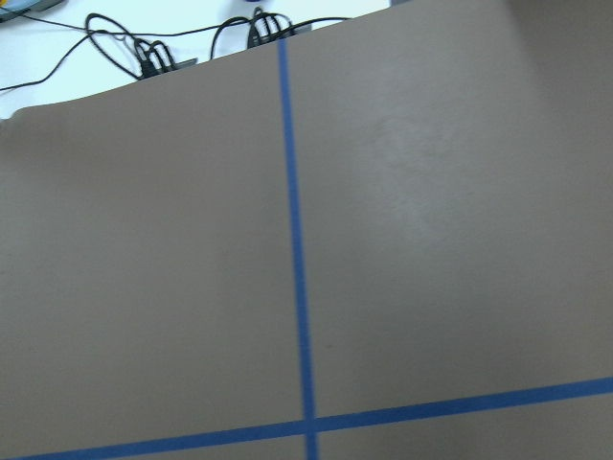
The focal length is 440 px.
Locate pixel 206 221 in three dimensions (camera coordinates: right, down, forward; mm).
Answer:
(-90, -6, 395)

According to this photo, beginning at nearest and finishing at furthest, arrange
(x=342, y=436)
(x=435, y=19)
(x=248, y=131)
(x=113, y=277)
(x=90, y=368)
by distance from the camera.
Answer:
(x=342, y=436) → (x=90, y=368) → (x=113, y=277) → (x=248, y=131) → (x=435, y=19)

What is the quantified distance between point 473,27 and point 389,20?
0.088 m

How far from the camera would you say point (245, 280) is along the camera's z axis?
374 mm

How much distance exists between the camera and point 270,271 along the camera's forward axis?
0.376 metres

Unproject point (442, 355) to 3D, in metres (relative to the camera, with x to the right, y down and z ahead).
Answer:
(0.107, 0.099, 0.347)

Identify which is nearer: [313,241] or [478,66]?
[313,241]

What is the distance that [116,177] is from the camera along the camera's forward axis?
413 mm

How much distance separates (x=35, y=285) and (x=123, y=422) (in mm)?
142

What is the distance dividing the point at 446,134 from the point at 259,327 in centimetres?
24.7

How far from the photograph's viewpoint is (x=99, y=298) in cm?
37.3

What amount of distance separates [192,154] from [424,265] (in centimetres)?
23.6

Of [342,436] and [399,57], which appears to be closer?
[342,436]

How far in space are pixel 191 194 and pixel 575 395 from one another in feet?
1.162

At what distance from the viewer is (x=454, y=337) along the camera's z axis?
35.1 cm

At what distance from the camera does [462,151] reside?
409mm

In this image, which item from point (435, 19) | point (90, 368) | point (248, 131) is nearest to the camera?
point (90, 368)

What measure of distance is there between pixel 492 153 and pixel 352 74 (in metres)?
0.157

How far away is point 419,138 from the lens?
0.416m

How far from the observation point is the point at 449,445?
32.5 centimetres

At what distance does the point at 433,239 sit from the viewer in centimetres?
38.1

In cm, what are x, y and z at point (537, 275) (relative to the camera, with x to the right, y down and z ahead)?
(19.2, 3.9, 36.6)
